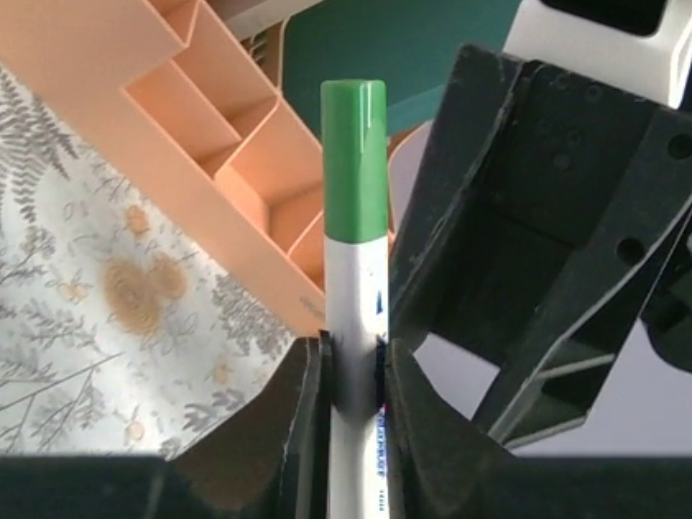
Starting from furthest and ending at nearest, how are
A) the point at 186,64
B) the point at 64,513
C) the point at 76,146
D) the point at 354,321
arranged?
the point at 186,64, the point at 76,146, the point at 354,321, the point at 64,513

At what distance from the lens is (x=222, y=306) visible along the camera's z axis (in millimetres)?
472

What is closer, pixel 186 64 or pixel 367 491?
pixel 367 491

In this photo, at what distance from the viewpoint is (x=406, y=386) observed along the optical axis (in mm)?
110

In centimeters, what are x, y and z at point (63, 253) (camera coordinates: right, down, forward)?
(-14.3, -0.3, 36.2)

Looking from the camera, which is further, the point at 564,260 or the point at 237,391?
the point at 237,391

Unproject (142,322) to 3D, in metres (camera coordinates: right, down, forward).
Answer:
(-0.112, 0.035, 0.394)

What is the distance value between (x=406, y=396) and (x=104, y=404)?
0.27 metres

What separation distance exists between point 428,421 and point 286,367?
0.04 m

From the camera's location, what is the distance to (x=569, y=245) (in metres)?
0.23

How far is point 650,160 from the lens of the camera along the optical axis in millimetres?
200

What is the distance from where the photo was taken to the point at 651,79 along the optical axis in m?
0.22

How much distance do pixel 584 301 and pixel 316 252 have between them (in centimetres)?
37.4

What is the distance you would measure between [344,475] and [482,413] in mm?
45

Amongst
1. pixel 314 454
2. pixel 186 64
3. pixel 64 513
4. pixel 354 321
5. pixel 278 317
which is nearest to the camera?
pixel 64 513

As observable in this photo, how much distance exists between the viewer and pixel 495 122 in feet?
0.70

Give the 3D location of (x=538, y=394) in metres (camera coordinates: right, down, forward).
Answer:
(0.056, 0.040, 0.205)

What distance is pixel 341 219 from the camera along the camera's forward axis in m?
0.14

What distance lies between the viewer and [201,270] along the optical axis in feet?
1.54

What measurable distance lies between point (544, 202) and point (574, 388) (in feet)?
0.20

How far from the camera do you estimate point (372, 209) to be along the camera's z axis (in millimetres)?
135

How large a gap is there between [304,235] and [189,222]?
105 mm

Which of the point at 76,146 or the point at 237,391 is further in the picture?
the point at 237,391
